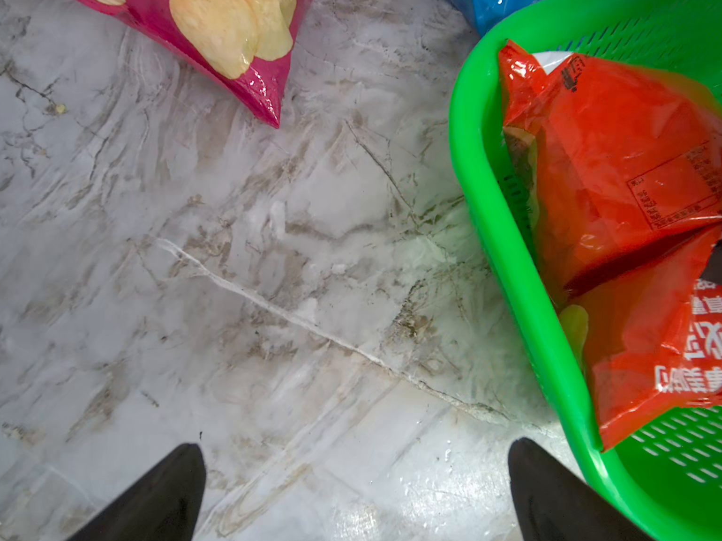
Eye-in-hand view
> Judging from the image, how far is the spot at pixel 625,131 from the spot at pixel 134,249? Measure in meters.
Straight line: 0.326 meters.
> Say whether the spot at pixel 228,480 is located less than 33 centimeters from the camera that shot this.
Yes
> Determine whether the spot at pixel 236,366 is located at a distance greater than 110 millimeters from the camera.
Yes
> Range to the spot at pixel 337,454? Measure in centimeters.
22.1 centimeters.
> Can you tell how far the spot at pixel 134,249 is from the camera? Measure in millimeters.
248 millimeters or so.
